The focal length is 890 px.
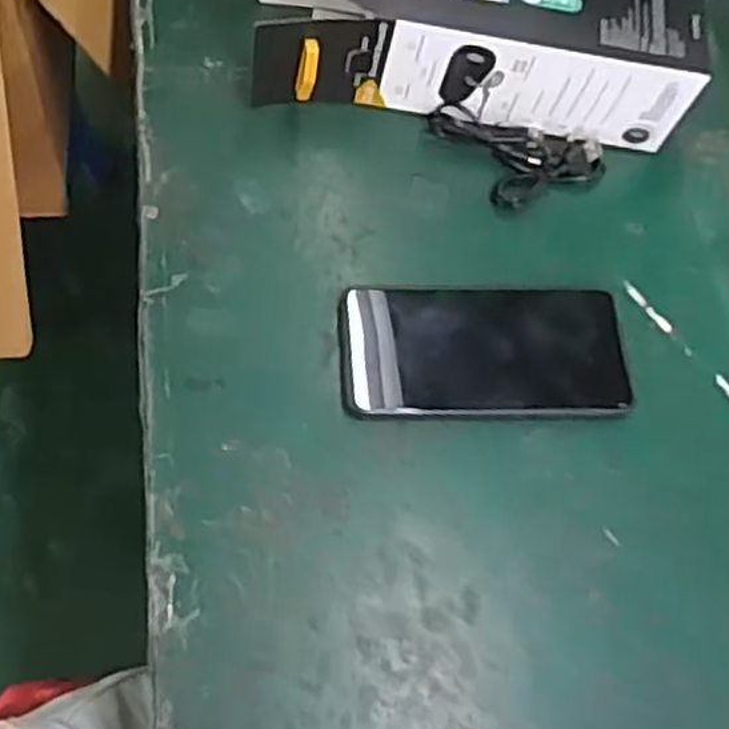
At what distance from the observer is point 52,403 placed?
3.908ft

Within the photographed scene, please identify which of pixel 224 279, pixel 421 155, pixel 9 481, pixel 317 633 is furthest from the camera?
pixel 9 481

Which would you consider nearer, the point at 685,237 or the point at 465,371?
the point at 465,371

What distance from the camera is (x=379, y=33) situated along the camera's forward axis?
51.8cm

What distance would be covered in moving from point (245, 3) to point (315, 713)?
437mm

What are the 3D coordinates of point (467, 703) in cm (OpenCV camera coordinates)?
(5.0, 16.8, 46.8)

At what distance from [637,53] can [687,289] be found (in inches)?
5.72

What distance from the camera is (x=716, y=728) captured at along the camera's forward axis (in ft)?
1.60

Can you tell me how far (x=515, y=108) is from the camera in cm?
56.3

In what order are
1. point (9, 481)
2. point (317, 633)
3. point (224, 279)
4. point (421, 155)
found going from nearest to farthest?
point (317, 633), point (224, 279), point (421, 155), point (9, 481)

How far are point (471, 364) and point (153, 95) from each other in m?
0.26

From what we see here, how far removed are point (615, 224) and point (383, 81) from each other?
17.2 centimetres

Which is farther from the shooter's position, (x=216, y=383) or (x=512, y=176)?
(x=512, y=176)

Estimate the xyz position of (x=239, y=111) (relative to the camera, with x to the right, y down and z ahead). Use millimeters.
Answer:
(-81, -163, 559)

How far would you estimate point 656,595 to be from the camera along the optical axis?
1.652 feet

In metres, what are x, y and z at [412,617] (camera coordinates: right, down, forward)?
(0.023, 0.130, 0.478)

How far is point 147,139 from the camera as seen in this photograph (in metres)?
0.53

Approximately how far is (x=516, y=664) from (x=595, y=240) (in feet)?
0.84

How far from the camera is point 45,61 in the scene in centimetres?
64.0

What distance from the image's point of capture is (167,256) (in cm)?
51.6

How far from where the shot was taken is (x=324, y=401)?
0.51 metres

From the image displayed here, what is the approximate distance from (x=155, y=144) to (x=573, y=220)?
10.43 inches
